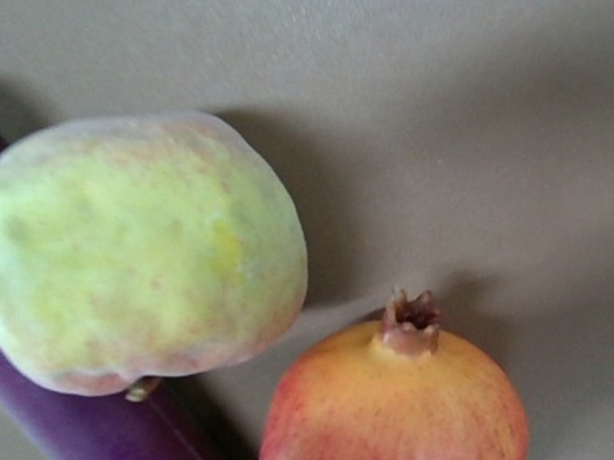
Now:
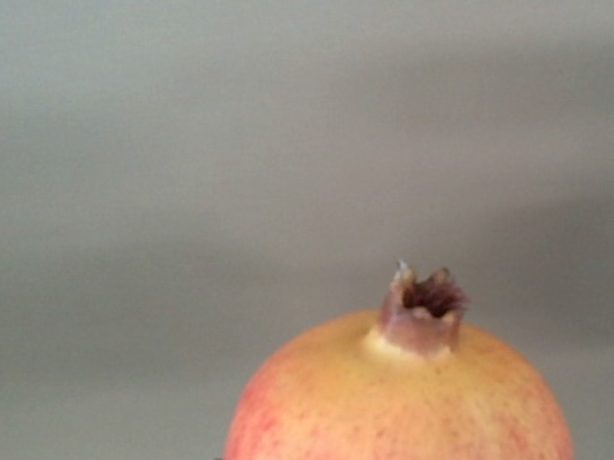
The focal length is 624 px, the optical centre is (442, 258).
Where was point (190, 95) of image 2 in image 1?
out of view
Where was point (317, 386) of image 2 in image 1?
moved
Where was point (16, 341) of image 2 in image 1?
[605, 115]
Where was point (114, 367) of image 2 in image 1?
out of view
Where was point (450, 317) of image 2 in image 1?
moved
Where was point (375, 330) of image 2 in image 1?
moved
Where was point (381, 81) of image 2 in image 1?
out of view
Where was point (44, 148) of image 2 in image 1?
out of view
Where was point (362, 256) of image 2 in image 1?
out of view
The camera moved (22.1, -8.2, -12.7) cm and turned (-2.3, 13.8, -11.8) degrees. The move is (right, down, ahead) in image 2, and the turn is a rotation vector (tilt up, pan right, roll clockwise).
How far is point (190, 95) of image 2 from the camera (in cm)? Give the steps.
In image 1: out of view, so can't triangulate
Estimated depth ≈ 26.4 cm
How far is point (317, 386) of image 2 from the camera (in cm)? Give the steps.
In image 1: it moved, so can't triangulate
Estimated depth ≈ 11.4 cm
